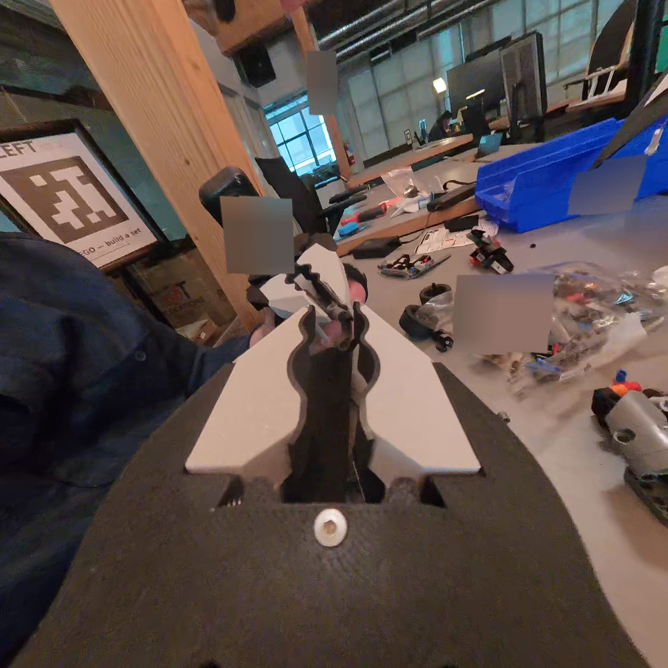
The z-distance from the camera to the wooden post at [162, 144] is 60.1 cm.
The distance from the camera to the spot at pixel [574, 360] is 23.6 cm.
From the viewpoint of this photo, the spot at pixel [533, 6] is 473.6 cm away.
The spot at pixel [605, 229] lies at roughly 41.6 cm from the camera.
